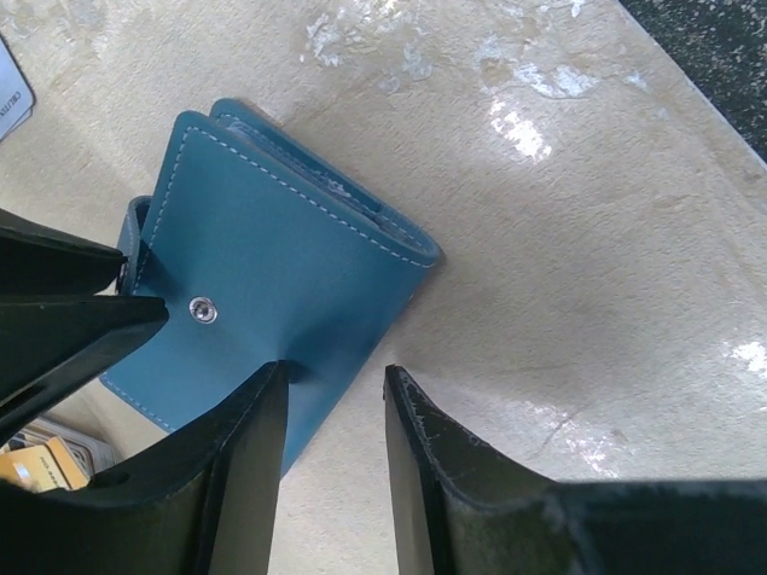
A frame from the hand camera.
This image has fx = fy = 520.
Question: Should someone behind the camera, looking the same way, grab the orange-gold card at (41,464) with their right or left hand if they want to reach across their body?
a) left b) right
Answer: b)

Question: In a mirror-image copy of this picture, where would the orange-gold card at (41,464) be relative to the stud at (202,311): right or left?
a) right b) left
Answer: a)

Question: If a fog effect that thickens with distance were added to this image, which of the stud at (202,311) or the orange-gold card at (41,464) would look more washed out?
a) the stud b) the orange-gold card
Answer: b)

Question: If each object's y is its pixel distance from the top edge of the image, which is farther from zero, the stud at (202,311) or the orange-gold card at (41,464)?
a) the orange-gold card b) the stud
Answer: a)

